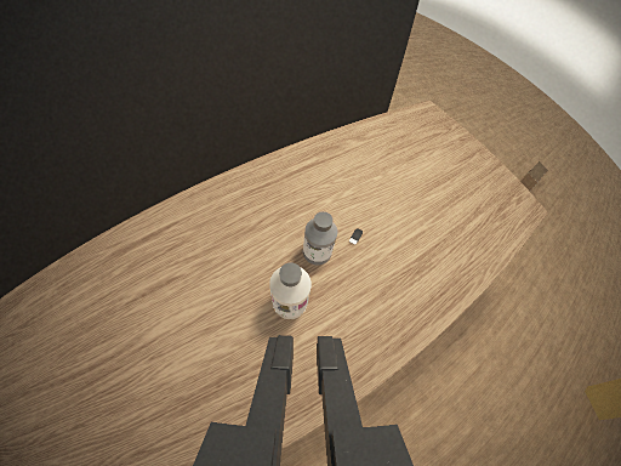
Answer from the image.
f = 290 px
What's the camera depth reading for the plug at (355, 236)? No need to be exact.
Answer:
565mm
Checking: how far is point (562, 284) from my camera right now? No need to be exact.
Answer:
1300mm
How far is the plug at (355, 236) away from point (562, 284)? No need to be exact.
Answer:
1676mm
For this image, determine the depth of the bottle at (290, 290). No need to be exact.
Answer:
389mm
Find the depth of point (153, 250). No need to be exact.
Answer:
524mm
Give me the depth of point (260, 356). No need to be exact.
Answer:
443mm
